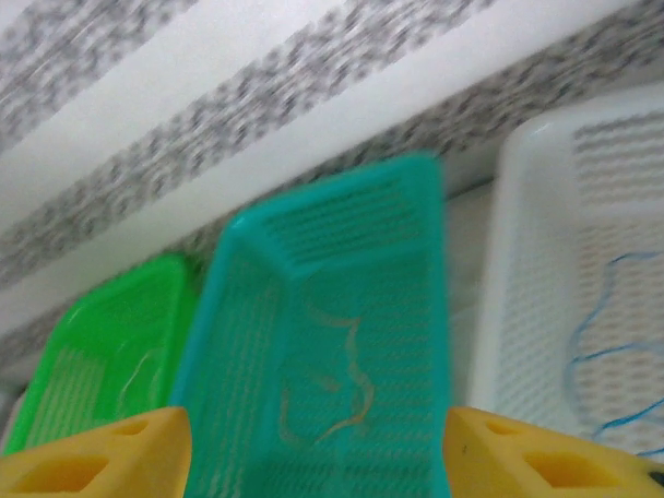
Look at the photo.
Ignoring the half of the frame that the part of the white basket located at (580, 197) is in, which half remains to look at, right or left?

left

Which side should I shove the white basket located at (580, 197) from, right or left, so it slides out of the frame across the closer side edge?

left

